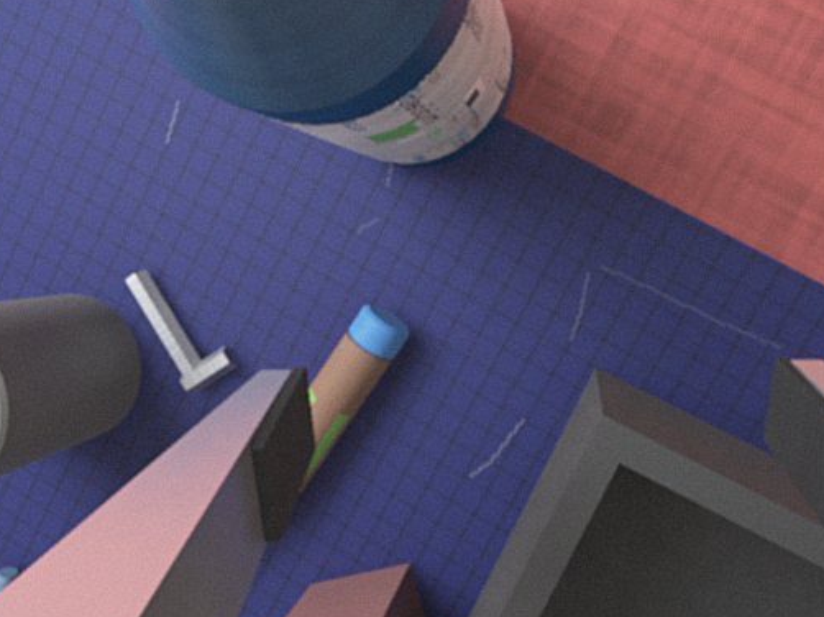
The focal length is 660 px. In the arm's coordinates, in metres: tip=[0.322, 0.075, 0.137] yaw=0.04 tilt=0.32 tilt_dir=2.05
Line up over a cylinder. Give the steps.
Cylinder: pixel (7, 388)
Going straight down, the gripper lands at: (554, 338)
Offset right in the picture: about -0.134 m
Offset up in the picture: about -0.006 m
Picture right, in the arm's axes = (cos(yaw), sin(yaw)) = (cos(0.04), sin(0.04)) = (0.999, 0.040)
Picture up, in the arm's axes = (-sin(yaw), cos(yaw)) = (-0.040, 0.999)
Move = offset right * picture right + offset up * picture up = -0.134 * (0.999, 0.040) + (-0.006) * (-0.040, 0.999) = (-0.134, -0.011) m
New position = tip + move = (0.322, 0.075) + (-0.134, -0.011) = (0.188, 0.064) m
Distance to move = sqrt((-0.134)^2 + (-0.011)^2) = 0.134 m
Lined up already (within 0.02 m)? 0.134 >= 0.02, so no
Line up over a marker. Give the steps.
Marker: pixel (352, 376)
Going straight down, the gripper lands at: (554, 338)
Offset right in the picture: about -0.057 m
Offset up in the picture: about -0.009 m
Picture right, in the arm's axes = (cos(yaw), sin(yaw)) = (cos(0.04), sin(0.04)) = (0.999, 0.040)
Picture up, in the arm's axes = (-sin(yaw), cos(yaw)) = (-0.040, 0.999)
Move = offset right * picture right + offset up * picture up = -0.057 * (0.999, 0.040) + (-0.009) * (-0.040, 0.999) = (-0.057, -0.011) m
New position = tip + move = (0.322, 0.075) + (-0.057, -0.011) = (0.265, 0.064) m
Distance to move = sqrt((-0.057)^2 + (-0.011)^2) = 0.058 m
Lined up already (within 0.02 m)? 0.058 >= 0.02, so no
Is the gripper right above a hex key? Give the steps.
Hex key: pixel (178, 338)
Going straight down, the gripper lands at: (554, 338)
Offset right in the picture: about -0.117 m
Offset up in the picture: about 0.000 m
Picture right, in the arm's axes = (cos(yaw), sin(yaw)) = (cos(0.04), sin(0.04)) = (0.999, 0.040)
Picture up, in the arm's axes = (-sin(yaw), cos(yaw)) = (-0.040, 0.999)
Move = offset right * picture right + offset up * picture up = -0.117 * (0.999, 0.040) + 0.000 * (-0.040, 0.999) = (-0.117, -0.005) m
New position = tip + move = (0.322, 0.075) + (-0.117, -0.005) = (0.205, 0.070) m
Distance to move = sqrt((-0.117)^2 + (-0.005)^2) = 0.117 m
Lined up (within 0.02 m)? 0.117 >= 0.02, so no
